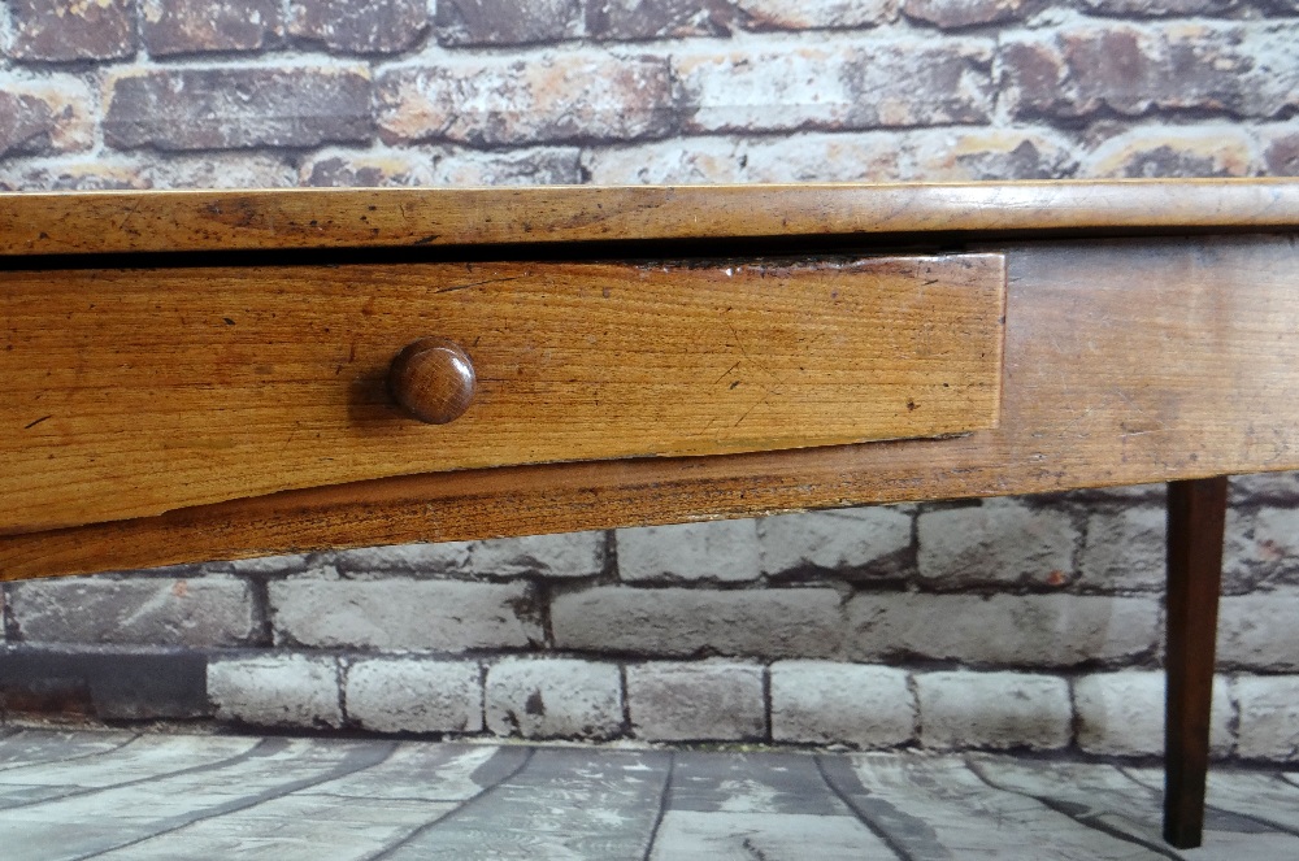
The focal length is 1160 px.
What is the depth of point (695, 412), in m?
0.533
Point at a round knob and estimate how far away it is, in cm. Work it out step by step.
Position in the image: (433, 379)
Opposite edges: (403, 349), (464, 411)
Span in the image = √((464 - 403)² + (411 - 349)²) = 87 px
Real span ≈ 3.8 cm
Distance from the camera = focal length × real span / span in the image = 1160 × 3.8 / 87 = 50.7 cm
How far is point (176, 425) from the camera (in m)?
0.510
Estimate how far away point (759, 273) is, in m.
0.530
